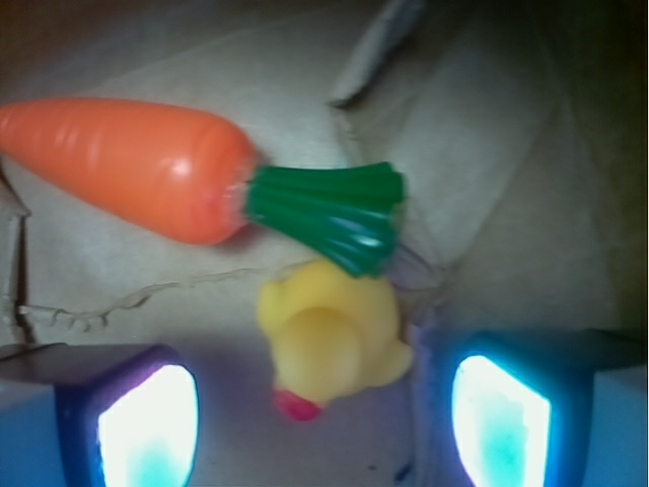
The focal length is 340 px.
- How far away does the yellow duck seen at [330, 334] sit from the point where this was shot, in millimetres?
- 64 mm
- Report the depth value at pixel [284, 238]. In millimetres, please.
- 87 mm
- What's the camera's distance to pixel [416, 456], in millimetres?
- 82 mm
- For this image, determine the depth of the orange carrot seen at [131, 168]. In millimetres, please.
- 69 mm
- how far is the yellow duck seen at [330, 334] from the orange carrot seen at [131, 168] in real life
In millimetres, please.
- 53 mm
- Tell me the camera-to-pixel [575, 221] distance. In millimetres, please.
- 76 mm
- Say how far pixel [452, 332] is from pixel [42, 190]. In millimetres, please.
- 123 mm
